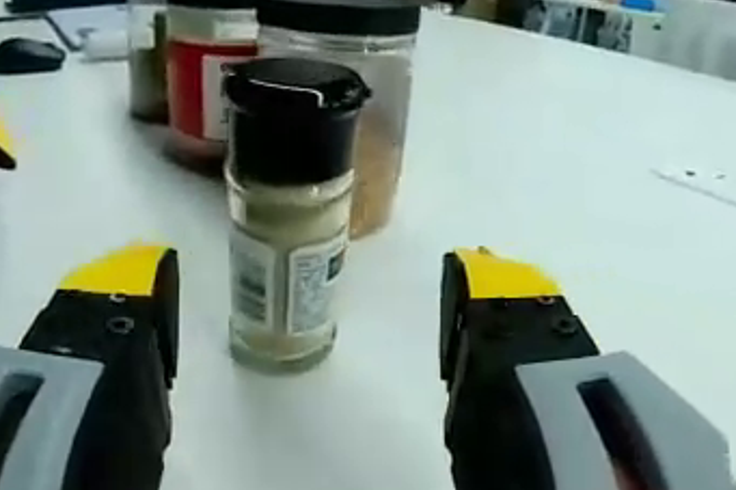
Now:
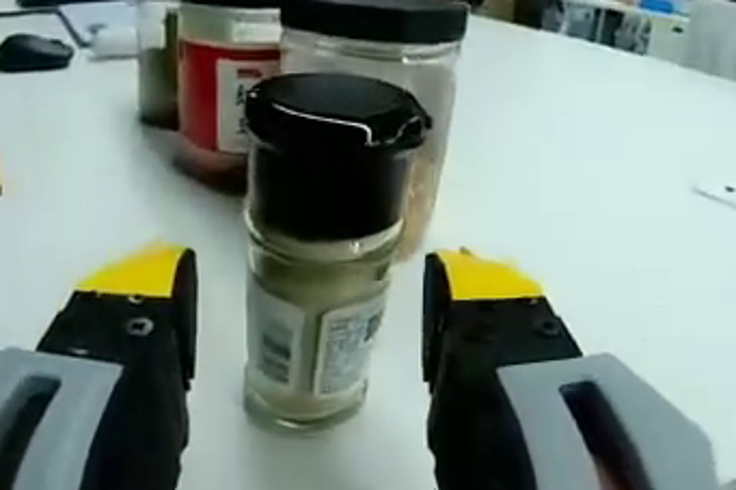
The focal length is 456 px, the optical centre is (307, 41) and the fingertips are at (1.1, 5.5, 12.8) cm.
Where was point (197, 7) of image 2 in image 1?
[183, 9]
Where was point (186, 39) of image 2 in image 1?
[174, 39]
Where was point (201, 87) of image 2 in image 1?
[189, 82]
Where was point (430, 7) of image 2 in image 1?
[396, 5]
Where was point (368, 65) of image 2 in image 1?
[333, 55]
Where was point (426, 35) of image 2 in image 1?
[386, 28]
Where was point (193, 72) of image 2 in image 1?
[180, 69]
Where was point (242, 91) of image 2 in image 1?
[223, 77]
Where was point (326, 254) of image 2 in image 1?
[291, 198]
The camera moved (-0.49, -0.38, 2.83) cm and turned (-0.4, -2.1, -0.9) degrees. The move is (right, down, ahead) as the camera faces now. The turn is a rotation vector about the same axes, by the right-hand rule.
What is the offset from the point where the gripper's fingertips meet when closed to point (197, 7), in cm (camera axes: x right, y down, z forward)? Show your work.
Same point in image 1: (183, 9)
Lens distortion: small
Without the rotation = (183, 9) rotated by (0.4, 2.1, 0.9) degrees = (201, 4)
Shift in x = 201 - 197 = 4 px, too small to triangulate
Depth ≈ 24.7 cm
Right of the camera ≈ -6.1 cm
Down from the camera ≈ -1.9 cm
From the fingertips = (right, down, depth) - fingertips = (-6.1, -1.9, 24.7) - (1.1, 5.5, 12.8) = (-7.2, -7.4, 11.9) cm
Would closing now pinch that exact spot? no
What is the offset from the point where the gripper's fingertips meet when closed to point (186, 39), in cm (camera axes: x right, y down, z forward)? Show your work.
Same point in image 1: (174, 39)
Lens distortion: small
Without the rotation = (174, 39) rotated by (0.4, 2.1, 0.9) degrees = (192, 34)
Shift in x = 192 - 186 = 6 px, too small to triangulate
Depth ≈ 25.2 cm
Right of the camera ≈ -6.9 cm
Down from the camera ≈ -0.1 cm
From the fingertips = (right, down, depth) - fingertips = (-6.9, -0.1, 25.2) - (1.1, 5.5, 12.8) = (-8.0, -5.6, 12.4) cm
Would closing now pinch that exact spot? no
